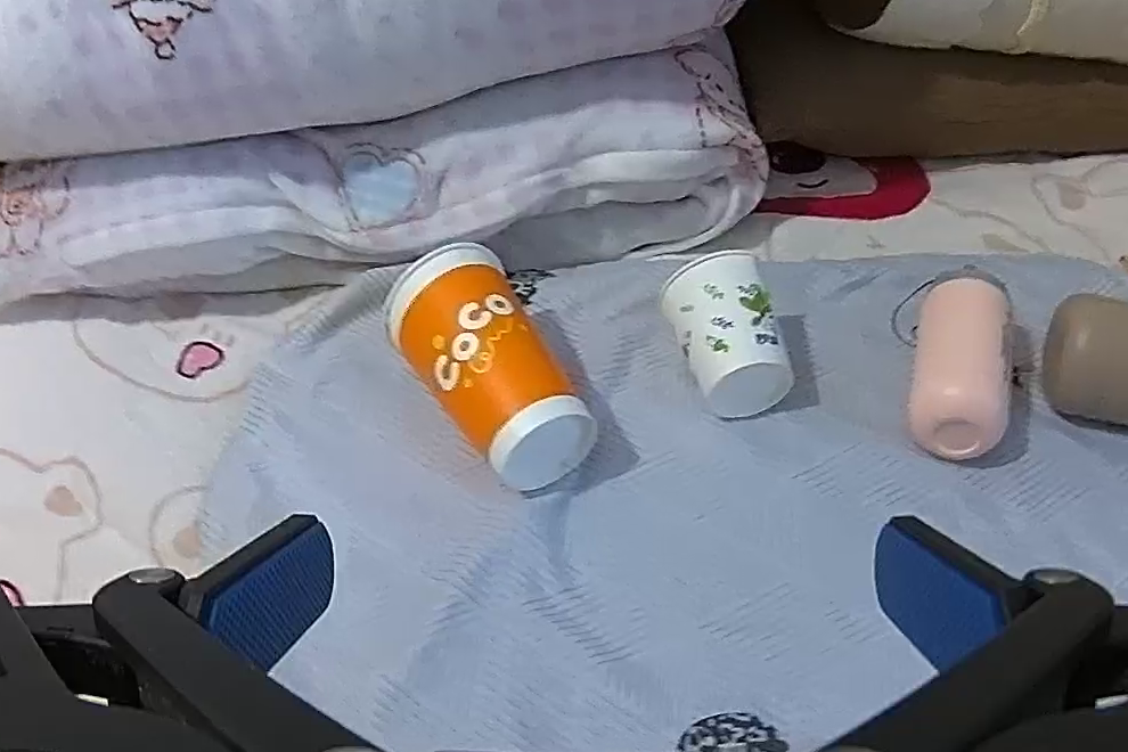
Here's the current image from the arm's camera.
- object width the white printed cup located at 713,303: 5.7 cm
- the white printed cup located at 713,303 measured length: 9.7 cm
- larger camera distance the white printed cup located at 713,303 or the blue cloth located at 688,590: the white printed cup
